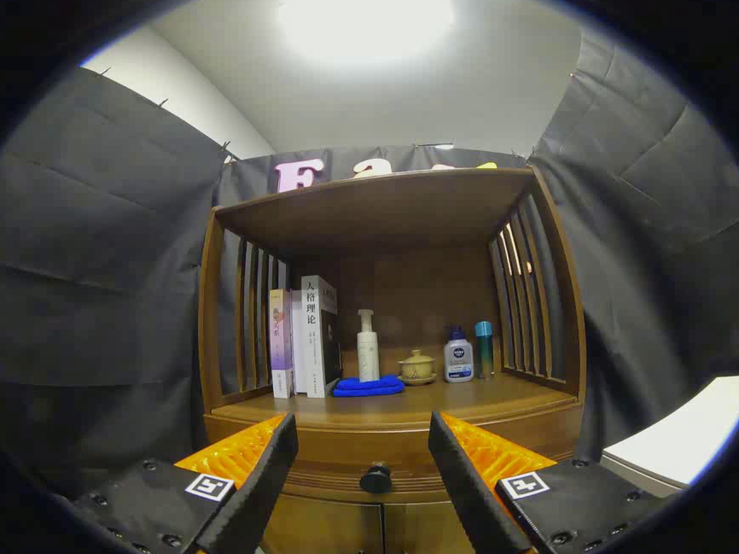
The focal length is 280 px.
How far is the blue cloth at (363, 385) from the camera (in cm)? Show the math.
Real size ≈ 12.9 cm
Opposite edges: (335, 388), (403, 383)
Size in the image = √((403 − 335)² + (388 − 383)²) = 68 px
Depth = focal length × real size ÷ size in the image = 280 × 12.9 ÷ 68 = 53.1 cm
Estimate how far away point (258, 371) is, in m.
0.525
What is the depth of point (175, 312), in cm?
86.4
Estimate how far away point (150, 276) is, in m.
0.787
